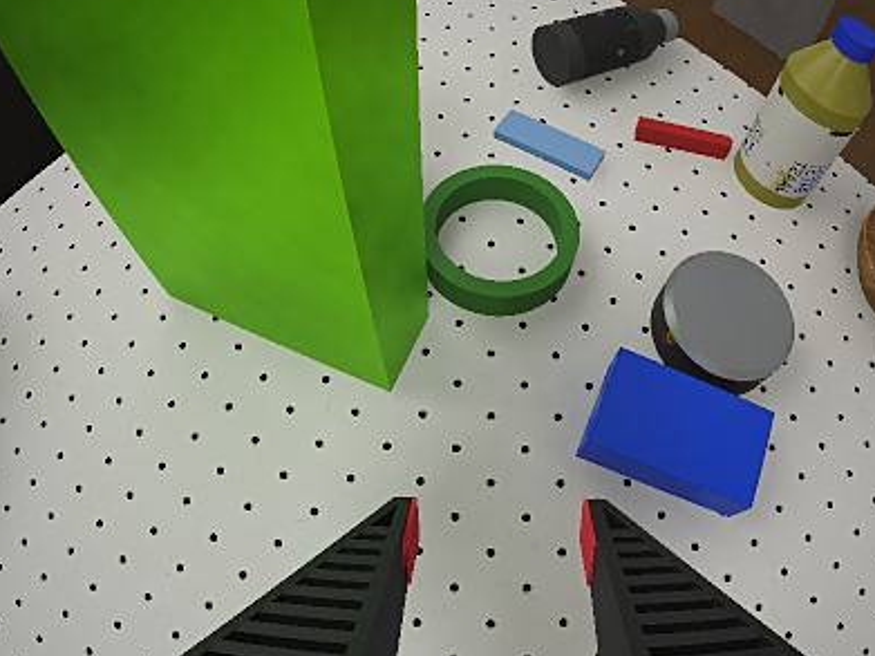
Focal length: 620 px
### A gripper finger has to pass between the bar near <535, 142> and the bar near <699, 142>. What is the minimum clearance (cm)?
About 3 cm

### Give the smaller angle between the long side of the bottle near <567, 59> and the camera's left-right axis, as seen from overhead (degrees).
About 29 deg

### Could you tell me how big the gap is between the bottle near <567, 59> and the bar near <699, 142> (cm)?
About 5 cm

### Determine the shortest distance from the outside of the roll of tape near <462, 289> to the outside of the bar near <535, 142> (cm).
About 3 cm

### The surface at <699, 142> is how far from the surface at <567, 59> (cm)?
About 11 cm

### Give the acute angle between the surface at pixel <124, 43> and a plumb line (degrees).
About 0 deg

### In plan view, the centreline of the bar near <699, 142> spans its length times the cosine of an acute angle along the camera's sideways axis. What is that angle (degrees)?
About 10 deg

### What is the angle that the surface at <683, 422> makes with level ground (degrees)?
About 0 deg

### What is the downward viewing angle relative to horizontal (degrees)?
About 64 deg

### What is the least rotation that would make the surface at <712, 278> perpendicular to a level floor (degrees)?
About 90 deg

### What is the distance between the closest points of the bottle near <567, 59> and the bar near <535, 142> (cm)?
About 4 cm

